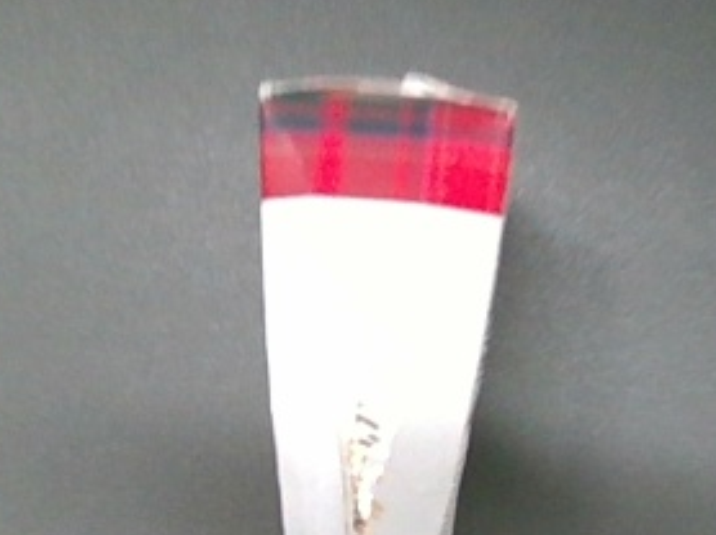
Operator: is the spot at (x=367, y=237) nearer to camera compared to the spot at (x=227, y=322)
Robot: yes
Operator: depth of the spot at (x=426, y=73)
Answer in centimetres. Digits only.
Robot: 27.1
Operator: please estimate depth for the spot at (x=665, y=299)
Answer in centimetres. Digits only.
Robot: 25.7
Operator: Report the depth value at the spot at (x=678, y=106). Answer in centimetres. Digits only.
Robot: 26.1
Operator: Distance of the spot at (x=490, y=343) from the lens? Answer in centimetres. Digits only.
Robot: 26.2
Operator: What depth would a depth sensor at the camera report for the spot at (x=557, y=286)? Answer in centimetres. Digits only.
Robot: 26.1
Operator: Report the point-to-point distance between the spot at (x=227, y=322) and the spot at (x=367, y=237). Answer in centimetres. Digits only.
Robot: 12.1
